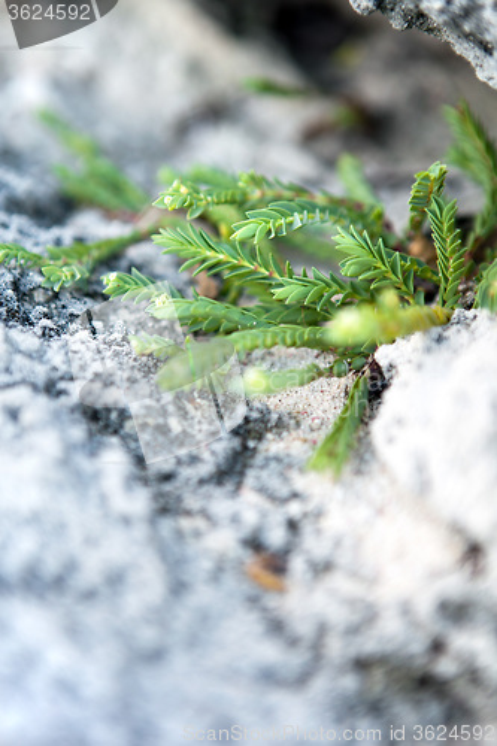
**Question:** Along the viewing direction, how far away is the fern-like leaf at 382,321? Reply in plain English.
**Answer:** Estimated at 17.2 centimetres.

**Question:** Along the viewing direction, how far away is the green foliage sprig at 93,172? Reply in plain English.
**Answer:** Estimated at 28.3 centimetres.

**Question:** Along the viewing direction, how far away is the point at 76,478? Reply in plain English.
**Answer:** Estimated at 18.4 centimetres.

**Question:** Along the viewing direction, how far away is the point at 355,52? Reply in plain English.
**Answer:** Estimated at 35.7 centimetres.

